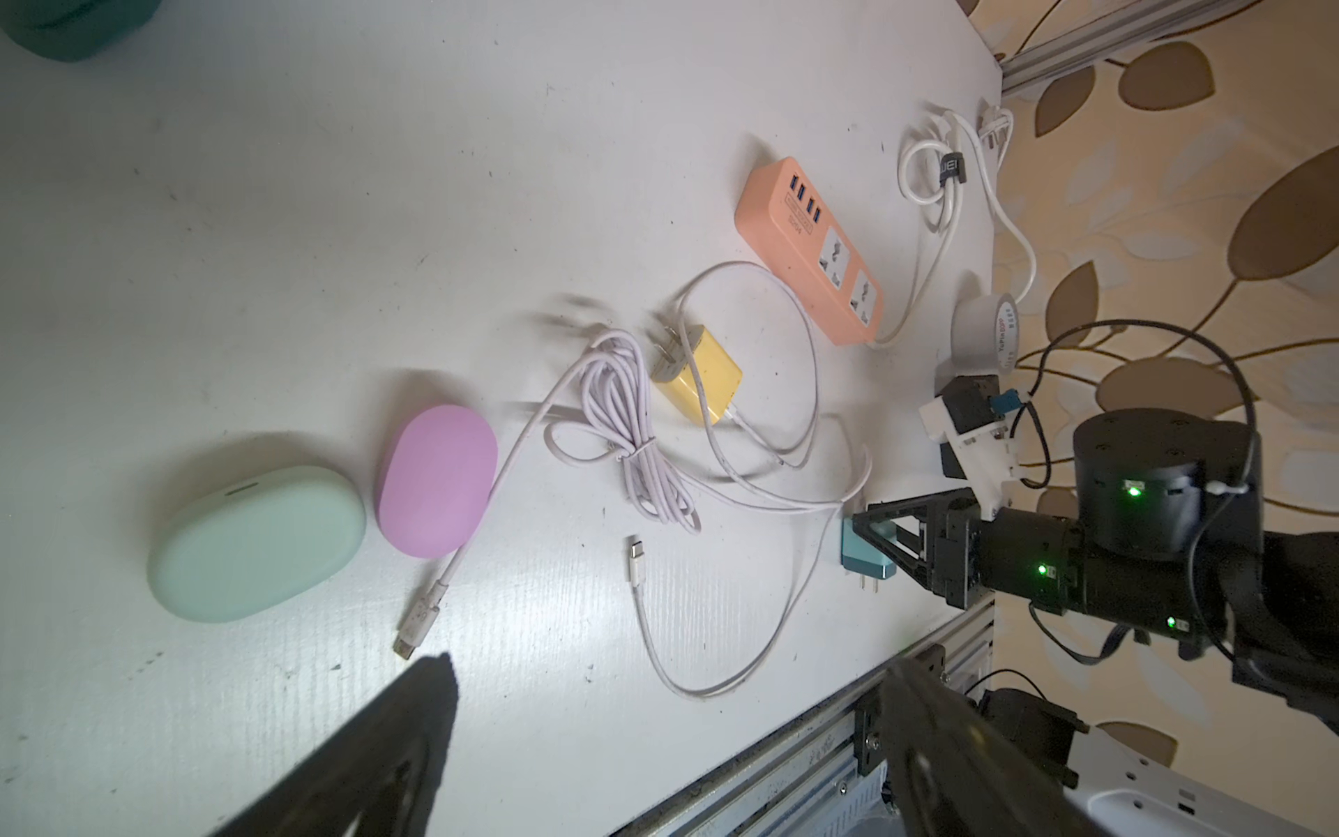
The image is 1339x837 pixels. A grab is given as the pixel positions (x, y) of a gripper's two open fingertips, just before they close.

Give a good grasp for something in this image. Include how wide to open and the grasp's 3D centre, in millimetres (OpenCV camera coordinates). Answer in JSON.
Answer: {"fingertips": [[326, 424], [384, 582]], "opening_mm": 65, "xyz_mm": [-124, 33, 186]}

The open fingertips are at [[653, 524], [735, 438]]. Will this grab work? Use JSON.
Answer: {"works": false, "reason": "slips"}

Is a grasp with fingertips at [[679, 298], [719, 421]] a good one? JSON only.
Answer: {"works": true}

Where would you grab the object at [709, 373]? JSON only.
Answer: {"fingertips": [[656, 430], [730, 338]]}

